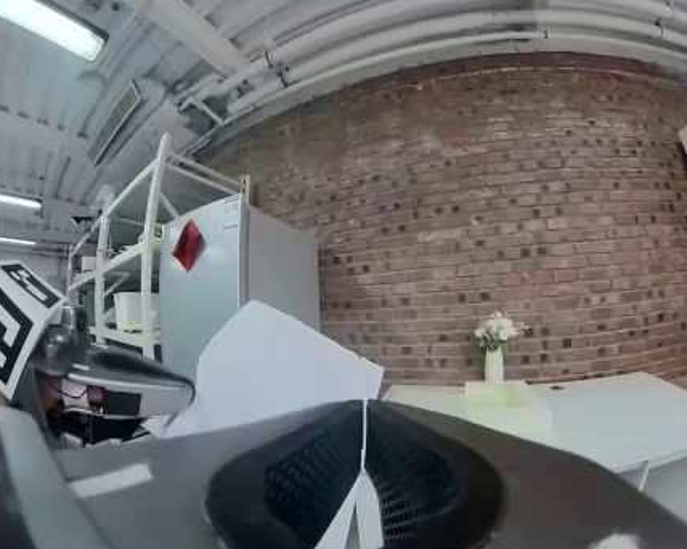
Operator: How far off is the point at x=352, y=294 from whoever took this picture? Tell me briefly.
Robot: Looks like 47.5 inches.
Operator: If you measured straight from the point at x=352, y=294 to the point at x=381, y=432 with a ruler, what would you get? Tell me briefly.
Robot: Estimated: 44.2 inches.
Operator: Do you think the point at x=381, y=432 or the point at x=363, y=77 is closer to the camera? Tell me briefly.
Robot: The point at x=381, y=432 is the nearer one.
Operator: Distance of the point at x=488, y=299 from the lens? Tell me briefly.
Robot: It's roughly 36.8 inches from the lens.
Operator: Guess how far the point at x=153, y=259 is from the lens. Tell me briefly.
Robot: It's about 39.2 inches away.
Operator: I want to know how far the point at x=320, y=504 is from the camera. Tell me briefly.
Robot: About 2.6 inches.
